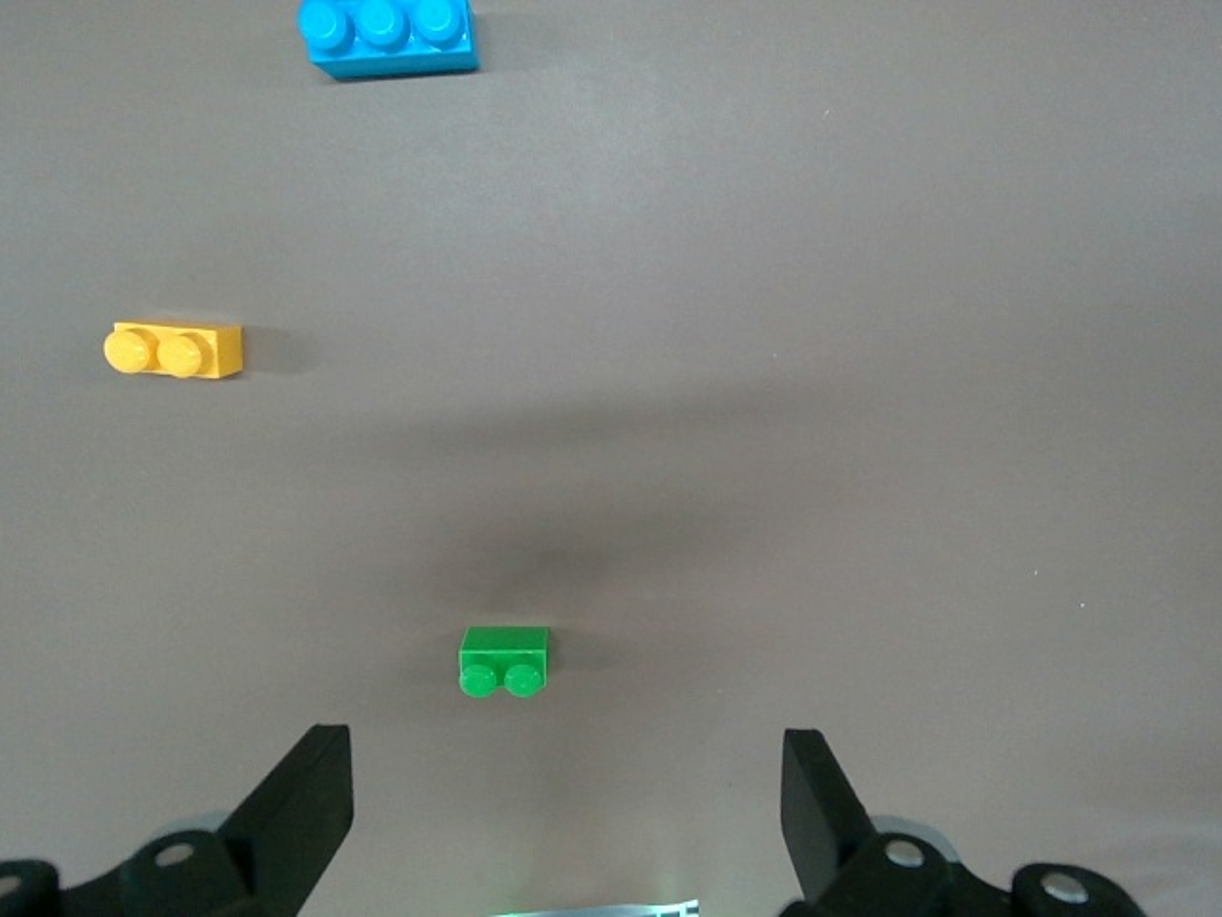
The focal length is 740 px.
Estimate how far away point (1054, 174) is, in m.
0.503
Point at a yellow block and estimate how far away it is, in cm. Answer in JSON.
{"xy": [188, 352], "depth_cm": 45.2}
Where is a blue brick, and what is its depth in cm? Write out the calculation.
Pixel: (358, 39)
Edge pixels: (304, 40), (474, 40)
Apparent size = 474 - 304 = 170 px
True size ≈ 9.5 cm
Distance = focal length · true size / apparent size = 740 · 9.5 / 170 = 41.4 cm
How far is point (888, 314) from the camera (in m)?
0.523
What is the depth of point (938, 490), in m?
0.561
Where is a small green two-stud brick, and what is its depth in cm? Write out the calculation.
Pixel: (499, 658)
Edge pixels: (459, 661), (547, 661)
Apparent size = 547 - 459 = 88 px
True size ≈ 6.4 cm
Distance = focal length · true size / apparent size = 740 · 6.4 / 88 = 53.8 cm
